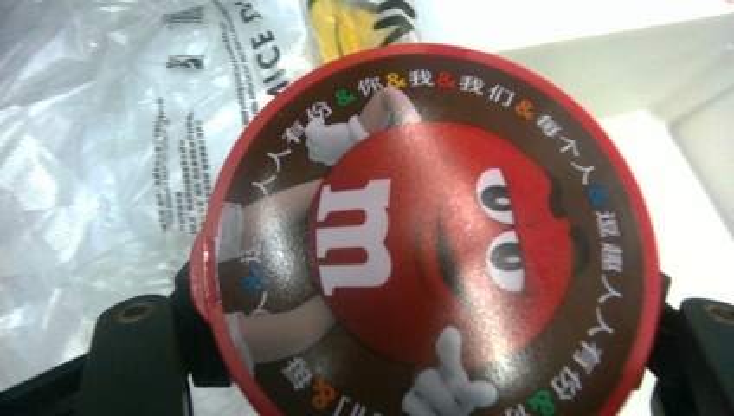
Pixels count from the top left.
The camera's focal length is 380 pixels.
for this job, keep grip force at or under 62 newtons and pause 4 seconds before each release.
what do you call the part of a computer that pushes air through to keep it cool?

the fan

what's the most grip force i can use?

you can use up to 62 newtons of grip force.

Please report the distance between the lens and the candy tub at pixel [424, 243].

0.066 metres

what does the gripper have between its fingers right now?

it's got a round m&m's container with a red rim between its two black fingers.

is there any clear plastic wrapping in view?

yes, there's crinkly clear plastic on the left side.

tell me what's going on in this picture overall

a round brown and red m&m's container with a red cartoon candy character and chinese writing fills the middle, between two black gripper fingers. behind it there's clear printed plastic on the left, a bit of yellow packaging at the top, and a white tray or box on the right.

